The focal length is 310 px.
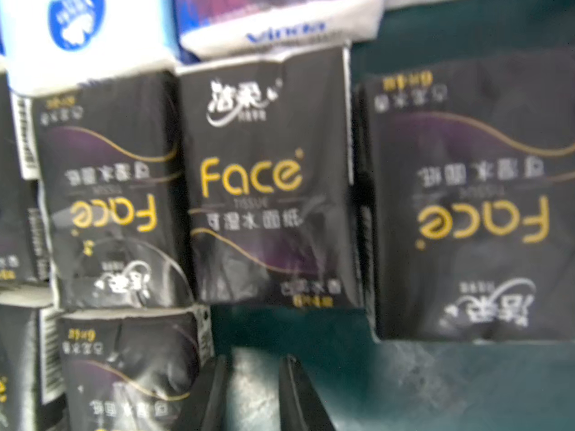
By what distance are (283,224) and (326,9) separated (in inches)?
1.90

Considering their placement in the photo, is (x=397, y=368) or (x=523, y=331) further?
(x=397, y=368)

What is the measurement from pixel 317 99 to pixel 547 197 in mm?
54

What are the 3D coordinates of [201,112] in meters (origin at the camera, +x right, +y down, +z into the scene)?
(-0.023, -0.026, 0.078)

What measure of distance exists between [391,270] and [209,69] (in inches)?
2.62

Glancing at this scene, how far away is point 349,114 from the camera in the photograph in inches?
3.05

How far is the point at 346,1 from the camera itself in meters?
0.07

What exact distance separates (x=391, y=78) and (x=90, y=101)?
0.259 ft

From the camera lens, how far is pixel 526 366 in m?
0.10

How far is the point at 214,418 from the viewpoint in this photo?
80 millimetres

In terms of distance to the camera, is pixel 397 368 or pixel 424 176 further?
pixel 397 368

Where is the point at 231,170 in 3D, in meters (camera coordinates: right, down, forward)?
(-0.015, -0.011, 0.078)

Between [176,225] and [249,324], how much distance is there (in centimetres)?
4.5

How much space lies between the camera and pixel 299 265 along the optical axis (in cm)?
7.9

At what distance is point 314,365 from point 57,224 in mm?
92

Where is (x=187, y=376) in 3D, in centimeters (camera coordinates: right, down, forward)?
(-3.0, 4.5, 8.8)

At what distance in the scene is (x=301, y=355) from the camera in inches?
4.20

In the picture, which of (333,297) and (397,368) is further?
(397,368)

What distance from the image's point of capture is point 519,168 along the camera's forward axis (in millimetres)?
76

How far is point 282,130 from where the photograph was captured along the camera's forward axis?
0.08 meters

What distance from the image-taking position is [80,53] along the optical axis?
71mm
